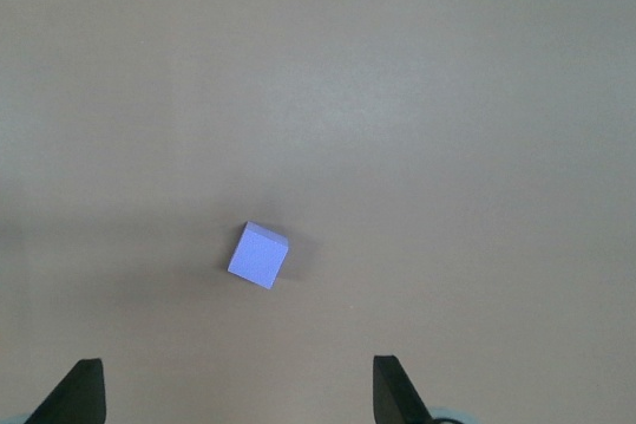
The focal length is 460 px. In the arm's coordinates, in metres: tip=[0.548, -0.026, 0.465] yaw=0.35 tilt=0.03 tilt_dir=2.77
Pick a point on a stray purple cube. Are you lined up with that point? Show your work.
Stray purple cube: pixel (260, 254)
Spot straight below the gripper: (266, 210)
Gap right in the image ≈ -0.007 m
Gap up in the image ≈ -0.049 m
Image right, in the arm's axes = (cos(yaw), sin(yaw)) = (cos(0.35), sin(0.35)) = (0.939, 0.343)
Image up, in the arm's axes = (-sin(yaw), cos(yaw)) = (-0.343, 0.939)
Move = gap right * image right + gap up * image up = -0.007 * (0.939, 0.343) + (-0.049) * (-0.343, 0.939) = (0.010, -0.048) m
Goal = tip + move = (0.548, -0.026) + (0.010, -0.048) = (0.558, -0.074) m
Length of the move = sqrt(0.010^2 + (-0.048)^2) = 0.049 m
Lined up (within 0.02 m)? 0.049 >= 0.02, so no
